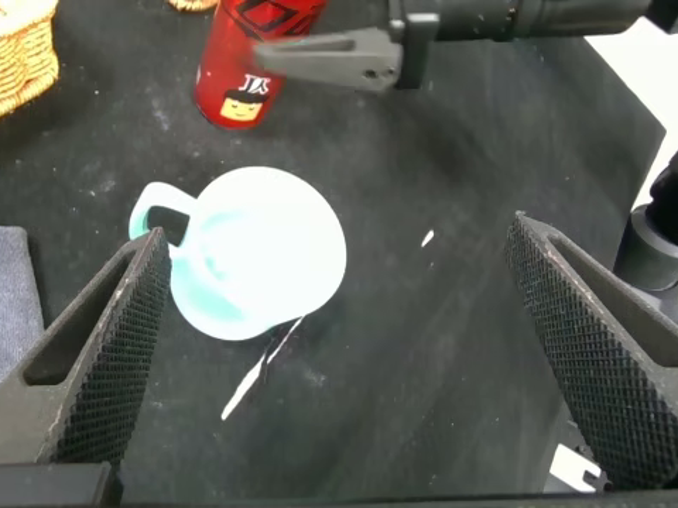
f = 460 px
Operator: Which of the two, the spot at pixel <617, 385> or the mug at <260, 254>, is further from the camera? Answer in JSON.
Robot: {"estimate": "mug at <260, 254>"}
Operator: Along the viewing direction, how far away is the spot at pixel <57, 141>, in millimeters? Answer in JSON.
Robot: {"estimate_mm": 274}
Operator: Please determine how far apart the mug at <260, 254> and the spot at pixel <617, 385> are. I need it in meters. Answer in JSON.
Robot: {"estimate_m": 0.157}
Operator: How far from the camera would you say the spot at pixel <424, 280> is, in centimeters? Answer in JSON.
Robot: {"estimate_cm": 38.4}
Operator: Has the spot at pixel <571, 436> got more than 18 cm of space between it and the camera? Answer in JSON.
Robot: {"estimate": true}
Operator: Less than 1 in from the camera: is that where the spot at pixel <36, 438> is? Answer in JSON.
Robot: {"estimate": false}
